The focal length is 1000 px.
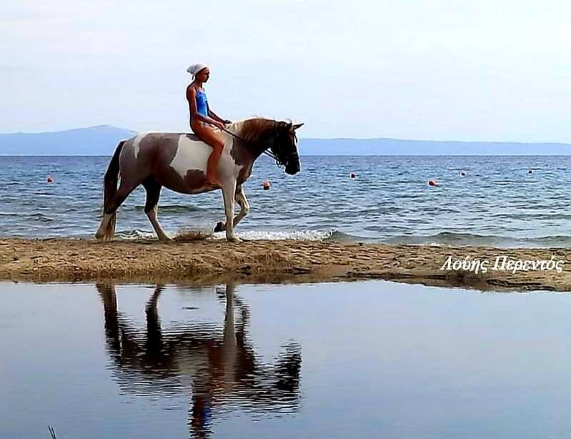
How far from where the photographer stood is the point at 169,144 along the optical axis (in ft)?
43.1

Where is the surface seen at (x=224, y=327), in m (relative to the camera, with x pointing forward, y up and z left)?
(8.11, -0.88, 0.49)

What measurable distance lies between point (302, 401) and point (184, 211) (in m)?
19.9

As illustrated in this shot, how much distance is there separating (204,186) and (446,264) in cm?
348

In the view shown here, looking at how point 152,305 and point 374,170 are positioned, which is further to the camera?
point 374,170

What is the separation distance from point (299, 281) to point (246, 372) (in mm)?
4278

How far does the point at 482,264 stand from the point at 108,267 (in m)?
4.27

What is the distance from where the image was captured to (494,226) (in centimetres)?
2191

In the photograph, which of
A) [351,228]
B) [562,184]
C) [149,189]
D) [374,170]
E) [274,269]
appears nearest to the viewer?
[274,269]

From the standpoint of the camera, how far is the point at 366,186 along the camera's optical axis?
43.0m

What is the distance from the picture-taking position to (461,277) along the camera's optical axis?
35.6ft

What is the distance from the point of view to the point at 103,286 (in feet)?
34.5

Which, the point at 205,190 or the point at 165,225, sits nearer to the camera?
the point at 205,190

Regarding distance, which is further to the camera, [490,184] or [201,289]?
[490,184]

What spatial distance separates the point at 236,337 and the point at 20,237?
39.3 ft

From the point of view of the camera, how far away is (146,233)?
1816 cm

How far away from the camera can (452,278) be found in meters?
10.8

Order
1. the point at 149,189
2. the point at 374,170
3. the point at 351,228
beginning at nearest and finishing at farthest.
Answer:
the point at 149,189 → the point at 351,228 → the point at 374,170

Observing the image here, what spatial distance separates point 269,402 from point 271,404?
4cm

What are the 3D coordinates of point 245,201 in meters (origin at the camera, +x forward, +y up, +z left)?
(13.72, 0.24, 0.55)

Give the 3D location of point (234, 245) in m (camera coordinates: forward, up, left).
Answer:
(12.91, -0.34, 0.66)

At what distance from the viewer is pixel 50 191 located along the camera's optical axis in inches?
1458

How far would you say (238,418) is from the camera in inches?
215
